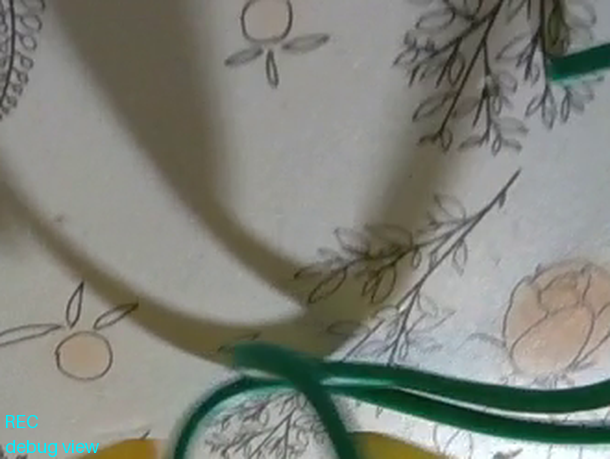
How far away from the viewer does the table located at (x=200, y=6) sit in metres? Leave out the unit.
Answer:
0.076
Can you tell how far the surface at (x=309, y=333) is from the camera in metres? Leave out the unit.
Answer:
0.099
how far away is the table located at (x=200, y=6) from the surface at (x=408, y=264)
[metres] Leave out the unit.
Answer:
0.042
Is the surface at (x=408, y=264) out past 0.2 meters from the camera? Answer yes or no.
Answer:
no
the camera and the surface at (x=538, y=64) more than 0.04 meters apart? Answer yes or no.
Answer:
yes
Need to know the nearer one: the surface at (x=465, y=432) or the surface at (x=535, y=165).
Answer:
surface at (x=535, y=165)
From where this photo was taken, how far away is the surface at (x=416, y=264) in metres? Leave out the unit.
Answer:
0.095
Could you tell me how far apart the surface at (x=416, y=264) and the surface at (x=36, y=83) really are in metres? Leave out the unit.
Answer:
0.052
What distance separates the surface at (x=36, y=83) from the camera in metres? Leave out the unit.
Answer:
0.079
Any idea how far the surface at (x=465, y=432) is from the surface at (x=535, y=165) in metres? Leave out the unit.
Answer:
0.043
